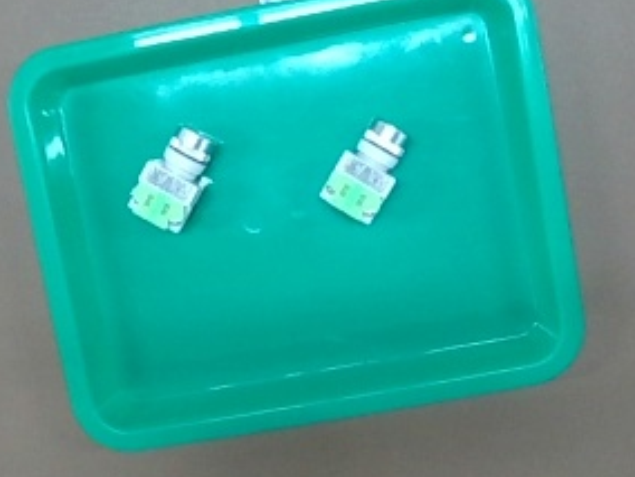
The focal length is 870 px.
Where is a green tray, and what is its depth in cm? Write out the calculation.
Location: (278, 314)
Endpoints: (40, 256), (557, 165)
Apparent size = √((557 − 40)² + (256 − 165)²) = 525 px
True size ≈ 33.0 cm
Depth = focal length × true size ÷ apparent size = 870 × 33.0 ÷ 525 = 54.7 cm
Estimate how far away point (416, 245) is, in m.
0.570
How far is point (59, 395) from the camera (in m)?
0.590
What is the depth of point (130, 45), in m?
0.538
